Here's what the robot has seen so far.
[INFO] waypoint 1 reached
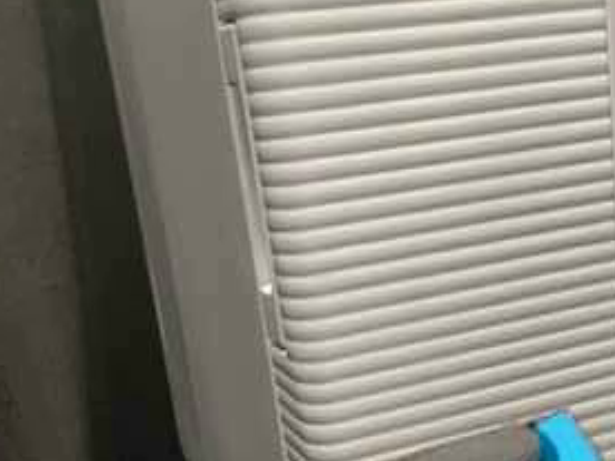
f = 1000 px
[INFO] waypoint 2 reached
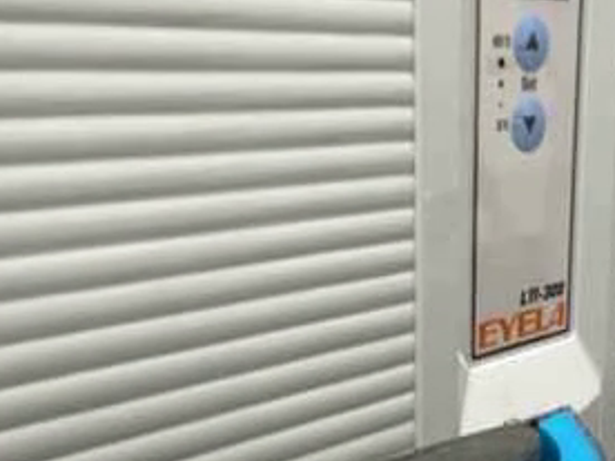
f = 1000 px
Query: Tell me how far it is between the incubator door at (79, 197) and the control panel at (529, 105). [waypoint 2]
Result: Measured in 3D, the distance from the incubator door at (79, 197) to the control panel at (529, 105) is 115 mm.
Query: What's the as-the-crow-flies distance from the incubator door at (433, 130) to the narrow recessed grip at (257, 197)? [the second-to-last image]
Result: From the incubator door at (433, 130) to the narrow recessed grip at (257, 197) it is 60 mm.
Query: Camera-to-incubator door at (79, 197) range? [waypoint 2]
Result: The incubator door at (79, 197) is at a depth of 179 mm.
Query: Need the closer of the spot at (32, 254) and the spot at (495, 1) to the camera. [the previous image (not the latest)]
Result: Between the spot at (32, 254) and the spot at (495, 1), the lens is nearest to the spot at (495, 1).
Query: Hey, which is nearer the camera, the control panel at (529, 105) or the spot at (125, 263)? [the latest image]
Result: Between the control panel at (529, 105) and the spot at (125, 263), the one more in the foreground is the spot at (125, 263).
